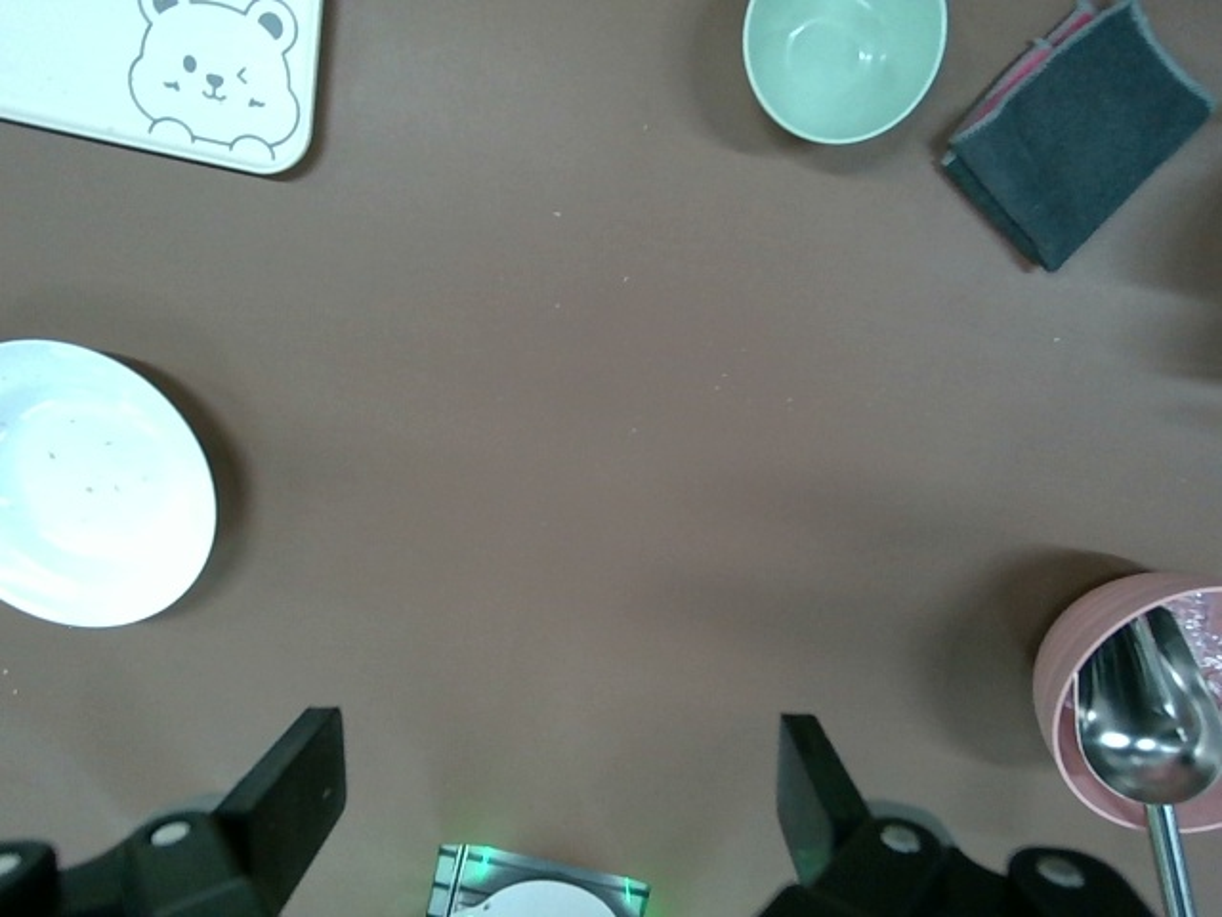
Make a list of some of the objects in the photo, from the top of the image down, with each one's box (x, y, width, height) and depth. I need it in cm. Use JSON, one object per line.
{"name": "white bear tray", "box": [0, 0, 323, 174], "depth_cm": 49.9}
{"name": "green bowl", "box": [743, 0, 204, 143], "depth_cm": 48.3}
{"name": "dark green cloth", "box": [943, 0, 271, 271], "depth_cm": 48.5}
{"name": "white plate", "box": [0, 340, 216, 287], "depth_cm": 57.7}
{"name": "pink cup", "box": [1033, 573, 189, 260], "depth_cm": 52.2}
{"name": "metal spoon", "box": [1077, 608, 145, 309], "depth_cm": 53.9}

